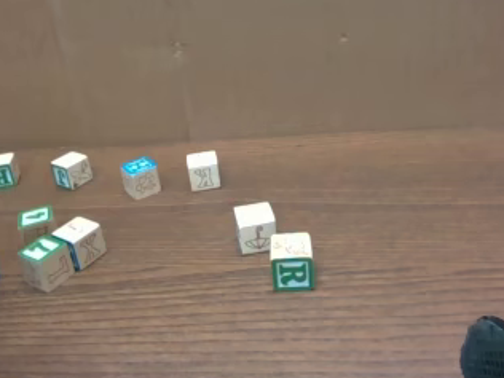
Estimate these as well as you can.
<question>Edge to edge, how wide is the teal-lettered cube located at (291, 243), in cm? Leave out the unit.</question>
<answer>3.1</answer>
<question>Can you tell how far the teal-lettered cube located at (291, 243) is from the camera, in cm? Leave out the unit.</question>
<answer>38.1</answer>
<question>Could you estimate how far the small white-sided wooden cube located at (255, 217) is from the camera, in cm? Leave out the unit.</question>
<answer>41.9</answer>
